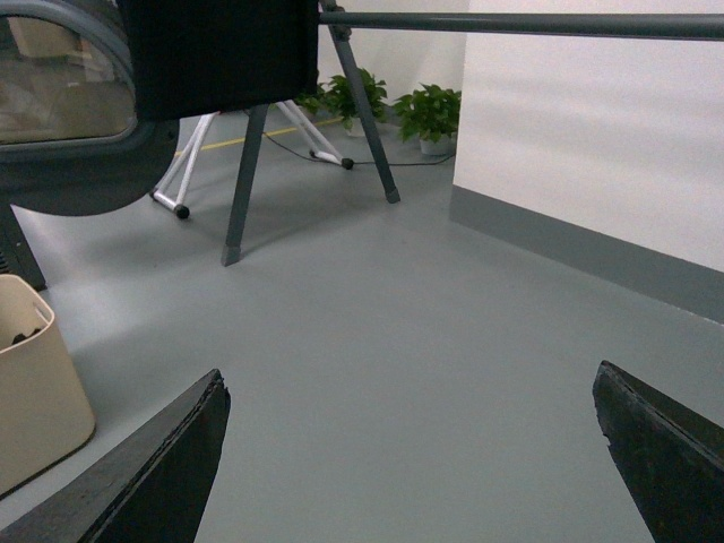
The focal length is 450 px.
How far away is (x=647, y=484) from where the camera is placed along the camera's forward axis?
83 millimetres

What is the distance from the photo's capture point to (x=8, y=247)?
44.65 inches

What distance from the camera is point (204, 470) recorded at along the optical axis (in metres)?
0.09

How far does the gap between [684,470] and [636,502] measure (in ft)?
0.06

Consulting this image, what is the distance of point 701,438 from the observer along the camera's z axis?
7.3 cm

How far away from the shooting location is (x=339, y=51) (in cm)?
127.2

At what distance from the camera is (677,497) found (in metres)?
0.08

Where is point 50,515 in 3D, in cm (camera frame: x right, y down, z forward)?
(-4.3, 3.3, 6.1)

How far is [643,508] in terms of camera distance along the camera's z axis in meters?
0.08

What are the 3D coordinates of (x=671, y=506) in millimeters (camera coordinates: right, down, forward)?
(54, 40, 78)

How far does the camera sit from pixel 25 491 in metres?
0.72

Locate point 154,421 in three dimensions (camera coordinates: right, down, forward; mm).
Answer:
(-36, 25, 78)

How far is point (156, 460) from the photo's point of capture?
0.07 m
